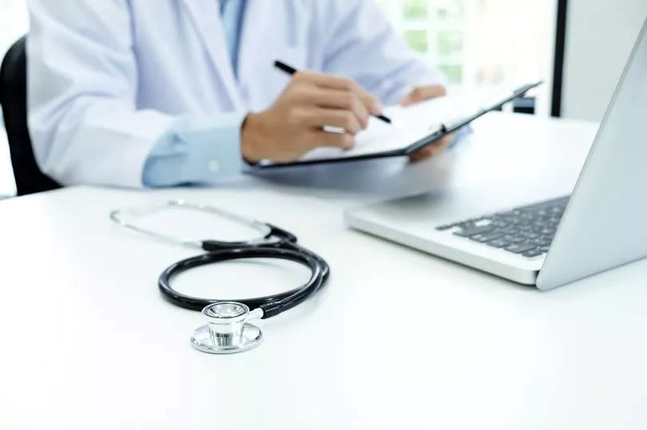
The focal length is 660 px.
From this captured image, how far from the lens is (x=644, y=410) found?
0.30 meters

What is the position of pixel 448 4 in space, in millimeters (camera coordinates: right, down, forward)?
(547, -923, 2891)

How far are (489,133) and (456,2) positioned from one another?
2.04m

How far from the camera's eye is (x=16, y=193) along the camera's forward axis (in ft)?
3.32

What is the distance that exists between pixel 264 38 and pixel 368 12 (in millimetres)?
213

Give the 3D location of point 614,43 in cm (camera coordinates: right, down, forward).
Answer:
(98, -58, 223)

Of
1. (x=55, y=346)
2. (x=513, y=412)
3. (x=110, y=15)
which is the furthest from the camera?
(x=110, y=15)

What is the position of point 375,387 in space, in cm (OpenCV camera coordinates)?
(3, 8, 32)

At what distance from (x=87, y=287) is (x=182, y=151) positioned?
344 millimetres

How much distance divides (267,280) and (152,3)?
63 centimetres

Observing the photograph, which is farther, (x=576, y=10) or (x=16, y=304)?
(x=576, y=10)

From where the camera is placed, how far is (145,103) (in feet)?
3.40

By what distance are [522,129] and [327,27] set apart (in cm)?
40

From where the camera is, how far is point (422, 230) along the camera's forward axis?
0.52 meters

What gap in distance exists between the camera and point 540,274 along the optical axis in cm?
42

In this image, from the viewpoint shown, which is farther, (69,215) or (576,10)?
(576,10)

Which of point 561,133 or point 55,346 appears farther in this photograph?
point 561,133

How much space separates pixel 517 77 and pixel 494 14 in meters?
0.29

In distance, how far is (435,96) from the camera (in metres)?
0.91

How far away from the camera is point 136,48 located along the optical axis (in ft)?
3.20

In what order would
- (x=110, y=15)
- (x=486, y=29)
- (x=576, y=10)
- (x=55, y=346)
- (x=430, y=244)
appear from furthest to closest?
(x=486, y=29) > (x=576, y=10) > (x=110, y=15) > (x=430, y=244) > (x=55, y=346)

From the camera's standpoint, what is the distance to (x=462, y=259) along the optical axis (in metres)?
0.47

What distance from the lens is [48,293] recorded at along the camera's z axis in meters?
0.45
